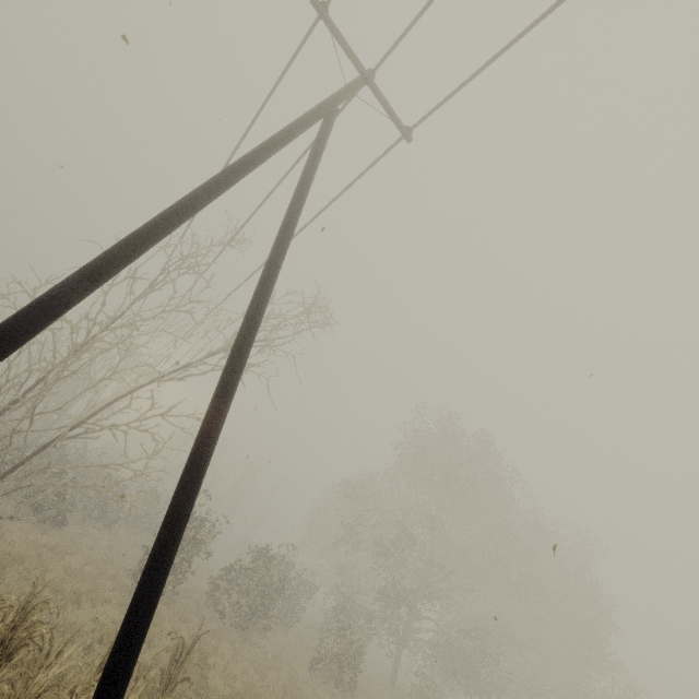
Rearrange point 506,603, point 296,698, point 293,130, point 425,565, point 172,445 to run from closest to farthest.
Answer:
point 293,130 < point 296,698 < point 425,565 < point 506,603 < point 172,445

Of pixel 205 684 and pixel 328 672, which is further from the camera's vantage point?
pixel 328 672

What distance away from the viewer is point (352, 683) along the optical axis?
51.7ft

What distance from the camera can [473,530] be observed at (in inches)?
1026

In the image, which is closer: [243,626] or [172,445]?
[243,626]

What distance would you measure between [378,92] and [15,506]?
20062mm

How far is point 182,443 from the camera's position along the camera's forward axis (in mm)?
34625

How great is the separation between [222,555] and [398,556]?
76.7 feet

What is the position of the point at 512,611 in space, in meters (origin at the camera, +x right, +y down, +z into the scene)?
(11.22, 17.97, 24.02)

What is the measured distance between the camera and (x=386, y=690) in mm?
20172

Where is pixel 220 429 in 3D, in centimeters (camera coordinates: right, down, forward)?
(-154, 95, 415)

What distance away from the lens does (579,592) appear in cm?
2372

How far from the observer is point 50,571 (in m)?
11.1

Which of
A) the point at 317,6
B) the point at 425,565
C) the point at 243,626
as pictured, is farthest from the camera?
the point at 425,565

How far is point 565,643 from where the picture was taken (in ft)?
75.1

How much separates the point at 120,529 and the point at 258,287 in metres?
26.1

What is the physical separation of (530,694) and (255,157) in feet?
107

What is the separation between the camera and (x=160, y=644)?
10.3 m

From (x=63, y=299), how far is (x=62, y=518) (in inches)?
707

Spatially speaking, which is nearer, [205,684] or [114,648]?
[114,648]

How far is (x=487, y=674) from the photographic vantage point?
1802cm

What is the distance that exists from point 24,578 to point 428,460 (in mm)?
21165
